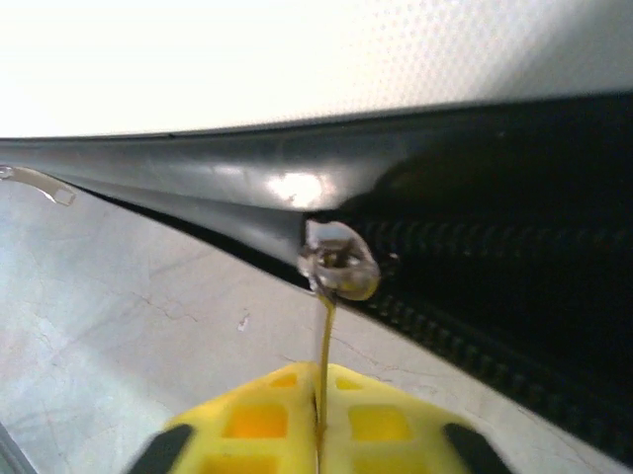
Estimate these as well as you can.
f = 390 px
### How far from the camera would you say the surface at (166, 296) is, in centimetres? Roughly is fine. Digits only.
26

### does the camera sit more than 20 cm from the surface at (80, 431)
Yes

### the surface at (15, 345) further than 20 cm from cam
Yes

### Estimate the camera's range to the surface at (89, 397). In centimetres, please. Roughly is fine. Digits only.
28

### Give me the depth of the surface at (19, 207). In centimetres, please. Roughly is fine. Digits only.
42

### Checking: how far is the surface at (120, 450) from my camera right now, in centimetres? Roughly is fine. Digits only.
25

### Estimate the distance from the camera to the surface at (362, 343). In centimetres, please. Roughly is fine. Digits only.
18

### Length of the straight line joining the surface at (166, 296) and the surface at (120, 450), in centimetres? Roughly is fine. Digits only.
10

